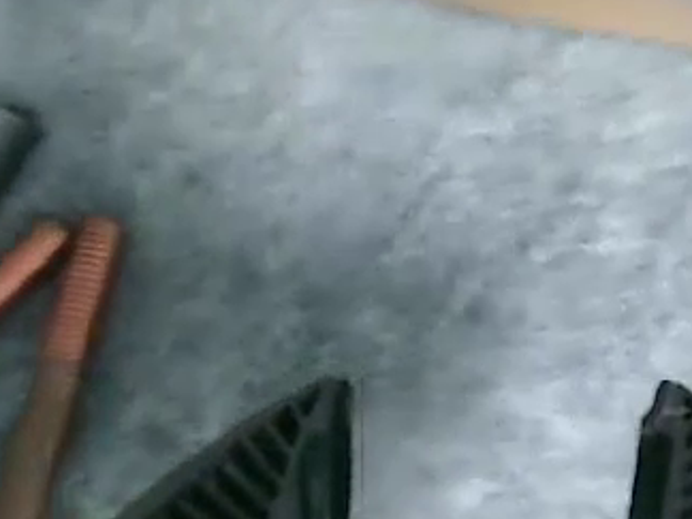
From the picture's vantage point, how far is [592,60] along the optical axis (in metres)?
0.177

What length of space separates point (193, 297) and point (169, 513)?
3.32 inches

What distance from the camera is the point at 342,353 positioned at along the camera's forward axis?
17.6 centimetres

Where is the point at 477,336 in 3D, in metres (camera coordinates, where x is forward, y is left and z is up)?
(0.172, -0.024, -0.014)

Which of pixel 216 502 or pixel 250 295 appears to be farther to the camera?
pixel 250 295

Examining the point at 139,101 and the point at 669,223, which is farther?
the point at 139,101

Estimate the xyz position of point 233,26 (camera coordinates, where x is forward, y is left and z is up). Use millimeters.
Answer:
(190, 22, 46)

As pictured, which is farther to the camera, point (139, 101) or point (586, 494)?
point (139, 101)

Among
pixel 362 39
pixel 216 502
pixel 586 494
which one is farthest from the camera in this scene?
pixel 362 39

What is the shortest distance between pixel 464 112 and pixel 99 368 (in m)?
0.083

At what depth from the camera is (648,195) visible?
17.1 centimetres

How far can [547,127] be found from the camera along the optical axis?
177 mm

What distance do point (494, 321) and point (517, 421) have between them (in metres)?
0.018

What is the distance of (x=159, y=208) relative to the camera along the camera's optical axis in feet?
0.614

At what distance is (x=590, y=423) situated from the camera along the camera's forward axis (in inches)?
6.55

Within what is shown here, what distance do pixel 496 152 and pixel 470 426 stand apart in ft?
0.165

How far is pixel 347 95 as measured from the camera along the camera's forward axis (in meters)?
0.184

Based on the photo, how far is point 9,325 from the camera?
0.188 meters

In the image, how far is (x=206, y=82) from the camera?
19.0 cm

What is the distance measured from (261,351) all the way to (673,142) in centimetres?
8.5

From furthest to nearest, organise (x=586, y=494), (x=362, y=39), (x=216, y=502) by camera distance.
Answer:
1. (x=362, y=39)
2. (x=586, y=494)
3. (x=216, y=502)

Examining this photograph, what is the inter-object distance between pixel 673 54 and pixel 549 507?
0.281 ft

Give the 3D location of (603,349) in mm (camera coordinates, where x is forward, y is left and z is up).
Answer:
(168, -45, -16)
